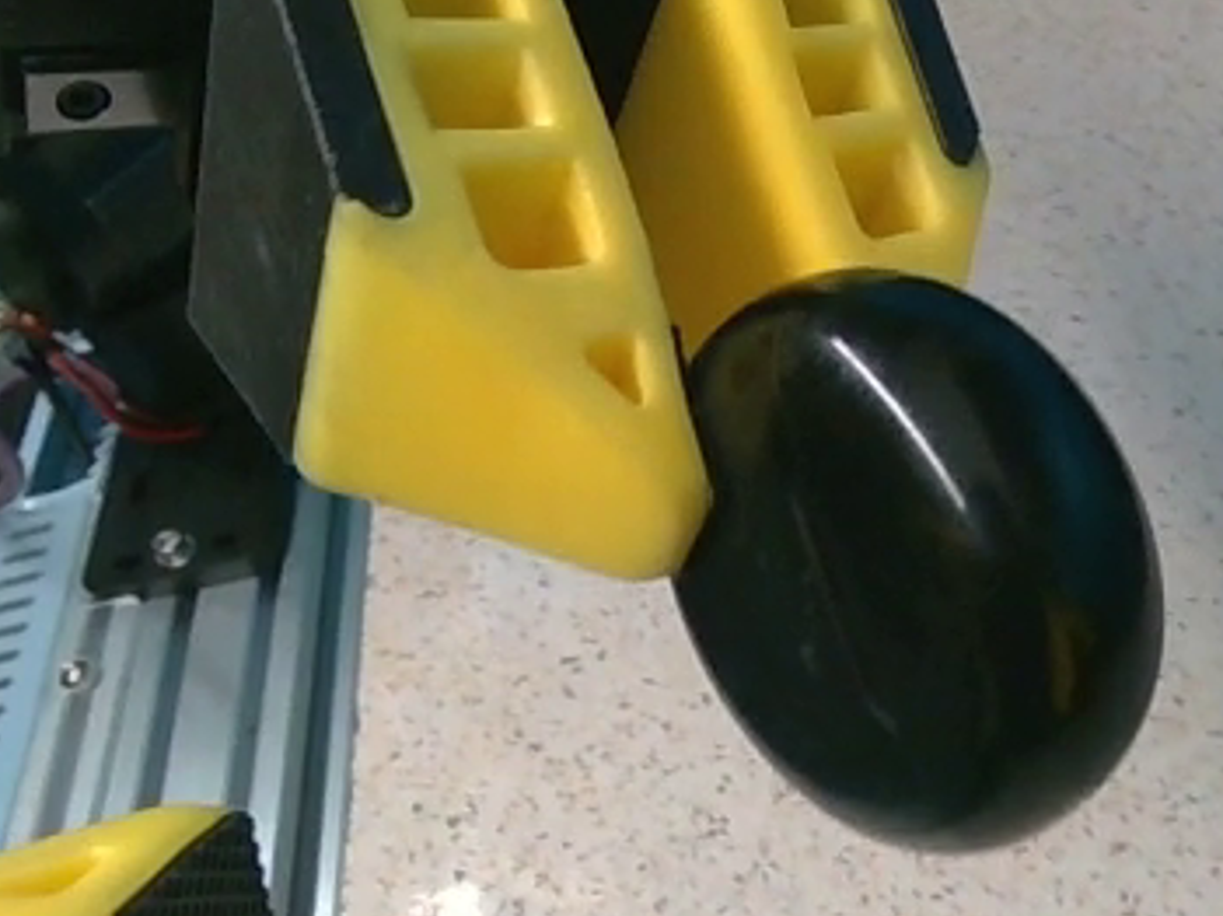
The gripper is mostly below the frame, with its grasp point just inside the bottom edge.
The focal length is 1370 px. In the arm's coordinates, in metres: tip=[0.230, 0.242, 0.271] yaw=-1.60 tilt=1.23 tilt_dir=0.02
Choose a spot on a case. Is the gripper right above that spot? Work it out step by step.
Case: pixel (920, 557)
Spot straight below the gripper: below the picture
Error right in the picture ≈ 0.010 m
Error up in the picture ≈ 0.018 m
Picture right, in the arm's axes = (cos(yaw), sin(yaw)) = (cos(-1.60), sin(-1.60)) = (-0.029, -1.000)
Picture up, in the arm's axes = (-sin(yaw), cos(yaw)) = (1.000, -0.029)
Move = error right × picture right + error up × picture up = 0.010 × (-0.029, -1.000) + 0.018 × (1.000, -0.029) = (0.018, -0.011) m
Goal = tip + move = (0.230, 0.242) + (0.018, -0.011) = (0.248, 0.231) m
Distance to move = √(0.018² + (-0.011)²) = 0.021 m
Lined up (within 0.02 m)? 0.021 ≥ 0.02, so no
